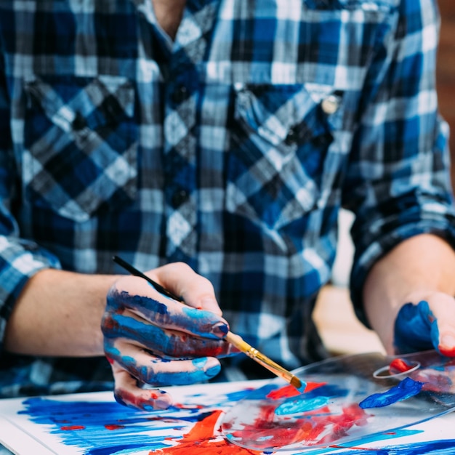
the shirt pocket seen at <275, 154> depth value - 95 cm
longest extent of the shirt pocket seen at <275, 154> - 14 cm
